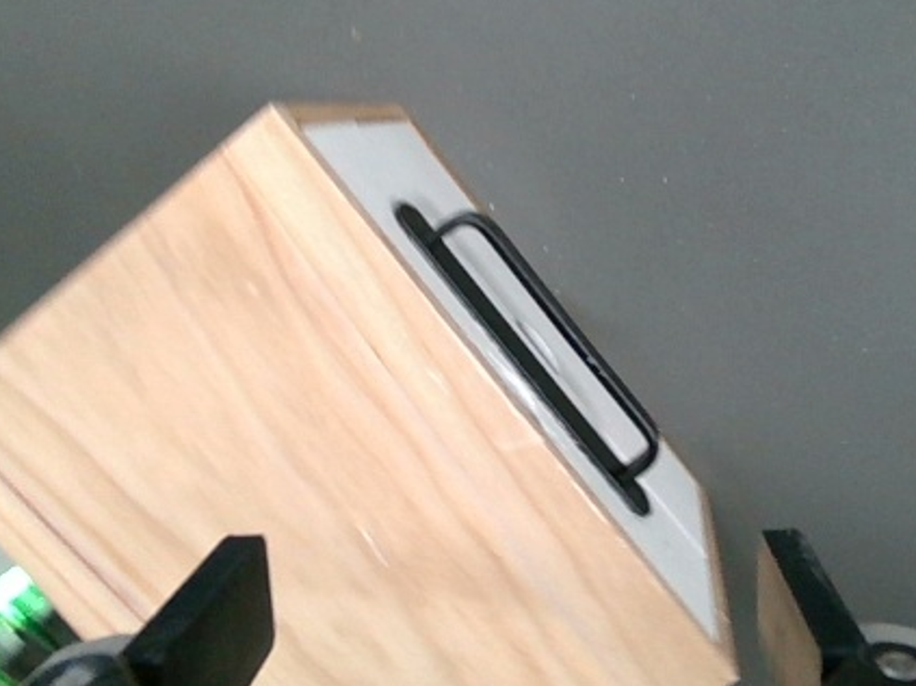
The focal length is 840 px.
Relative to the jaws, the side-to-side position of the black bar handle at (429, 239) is 6 cm left.
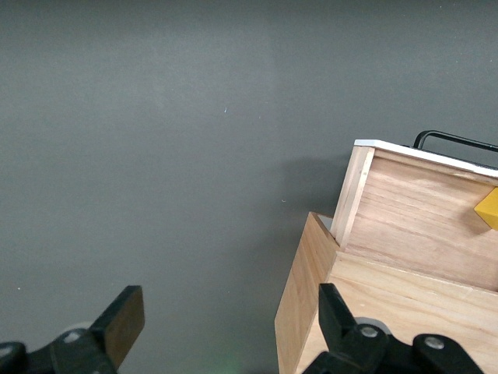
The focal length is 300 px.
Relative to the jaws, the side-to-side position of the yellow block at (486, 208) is 35 cm right.
